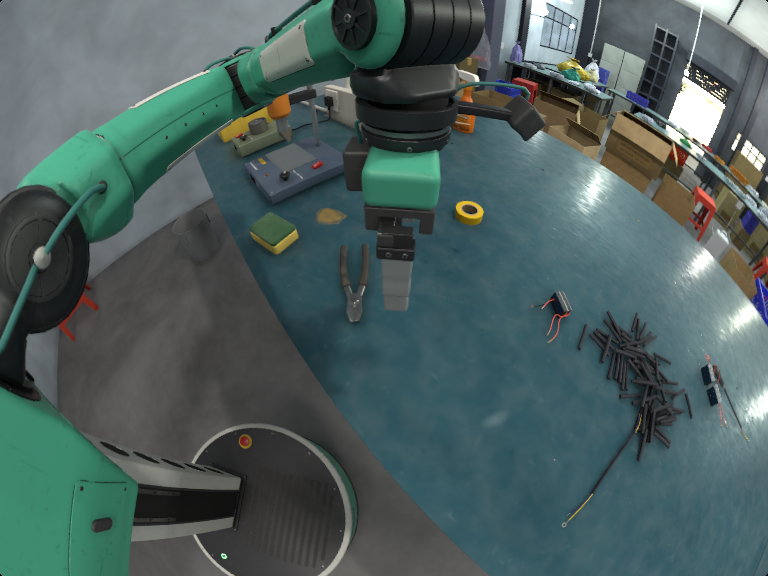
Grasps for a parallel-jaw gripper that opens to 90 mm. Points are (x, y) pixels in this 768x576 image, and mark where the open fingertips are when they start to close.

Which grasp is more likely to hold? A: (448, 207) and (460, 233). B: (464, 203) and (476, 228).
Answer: B

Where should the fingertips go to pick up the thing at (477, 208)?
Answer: [[451, 210], [486, 219]]

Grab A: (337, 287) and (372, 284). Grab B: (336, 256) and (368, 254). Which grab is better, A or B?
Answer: A

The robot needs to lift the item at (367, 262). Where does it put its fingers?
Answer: [[335, 283], [374, 280]]

